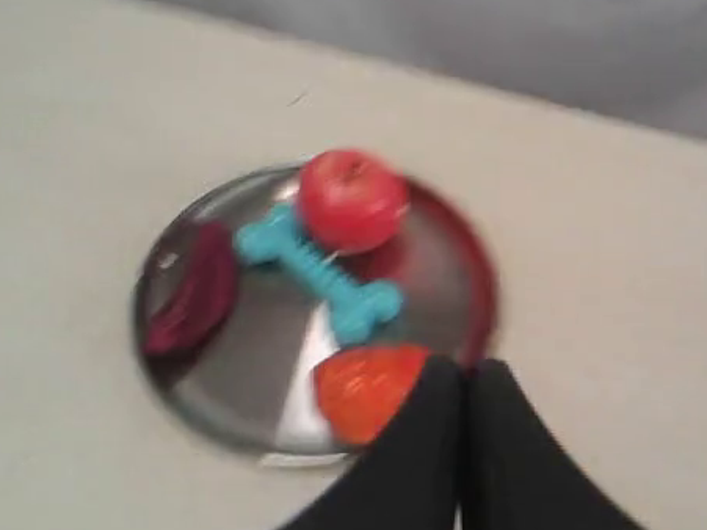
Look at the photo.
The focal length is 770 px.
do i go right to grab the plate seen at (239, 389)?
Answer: Nope.
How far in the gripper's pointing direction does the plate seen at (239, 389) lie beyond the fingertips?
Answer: 35.3 cm.
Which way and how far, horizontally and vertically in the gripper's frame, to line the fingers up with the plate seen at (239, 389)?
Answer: Left: 13.9 cm and down: 21.7 cm.
